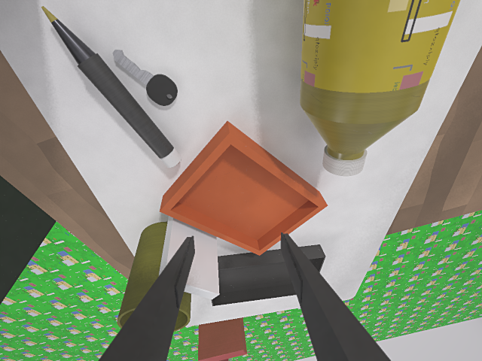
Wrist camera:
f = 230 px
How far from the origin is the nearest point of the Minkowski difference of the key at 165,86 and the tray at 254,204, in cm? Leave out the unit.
4.1
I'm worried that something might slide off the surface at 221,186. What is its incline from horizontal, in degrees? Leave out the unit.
0
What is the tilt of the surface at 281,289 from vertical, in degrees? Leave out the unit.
1
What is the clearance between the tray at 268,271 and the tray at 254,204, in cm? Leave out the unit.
2.4
